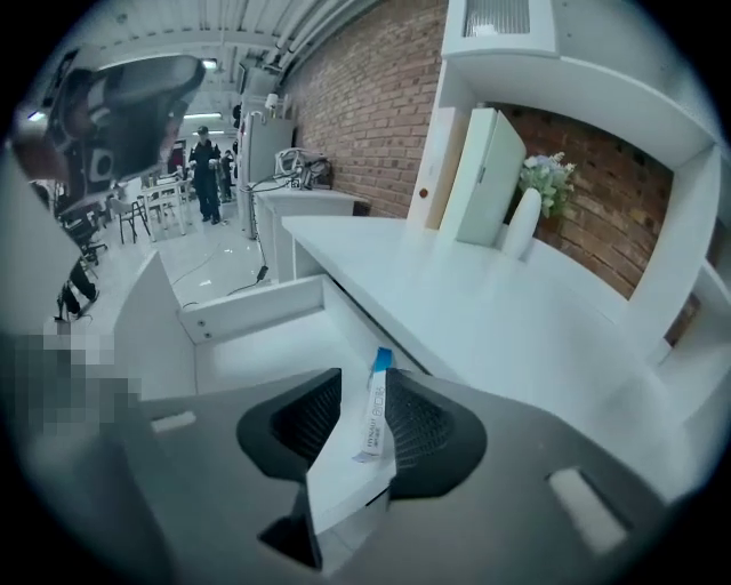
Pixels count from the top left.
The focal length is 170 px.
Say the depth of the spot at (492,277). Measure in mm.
243
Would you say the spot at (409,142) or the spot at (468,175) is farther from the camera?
spot at (409,142)
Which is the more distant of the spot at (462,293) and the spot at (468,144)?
spot at (468,144)
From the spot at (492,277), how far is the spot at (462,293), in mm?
123
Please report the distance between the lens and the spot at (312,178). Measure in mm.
1049
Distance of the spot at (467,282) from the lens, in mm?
203
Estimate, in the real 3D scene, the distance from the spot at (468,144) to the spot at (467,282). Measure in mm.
348
